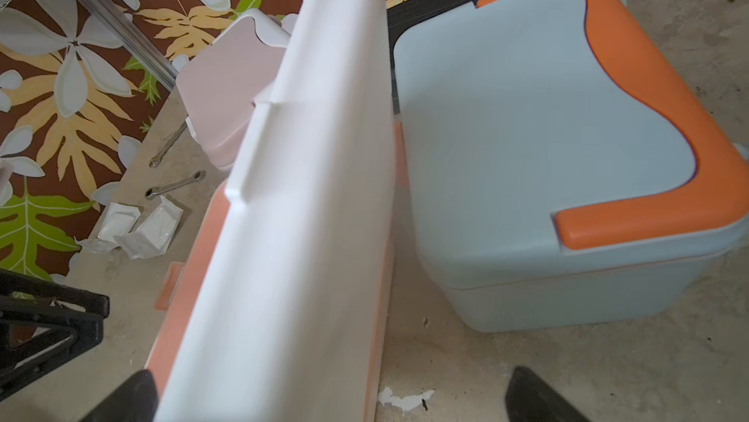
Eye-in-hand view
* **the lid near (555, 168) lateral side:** Right
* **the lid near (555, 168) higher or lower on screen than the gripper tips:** Higher
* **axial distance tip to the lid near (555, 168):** 4 inches
